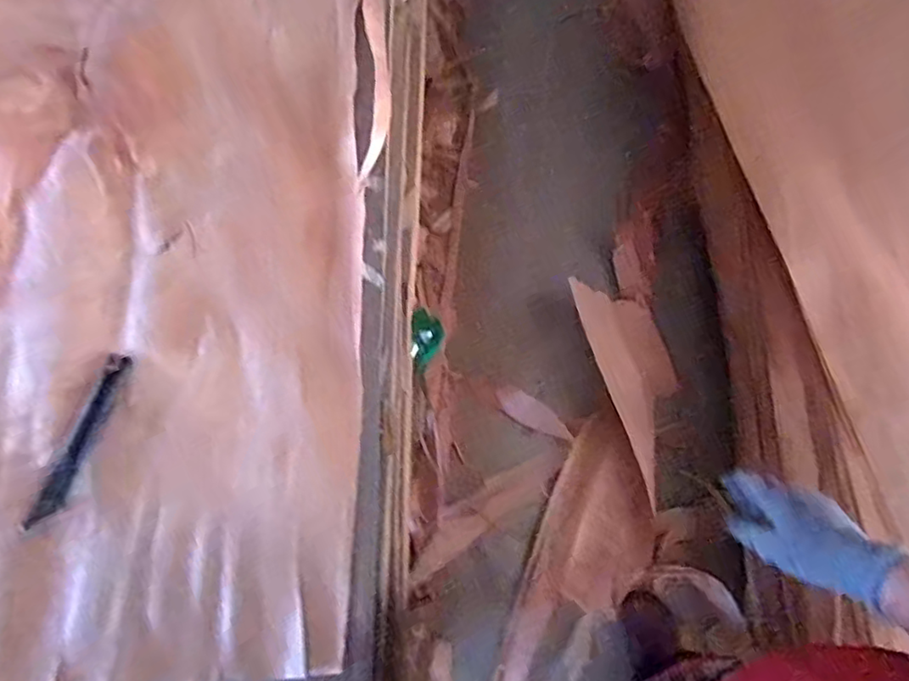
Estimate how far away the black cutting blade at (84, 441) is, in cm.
56.2
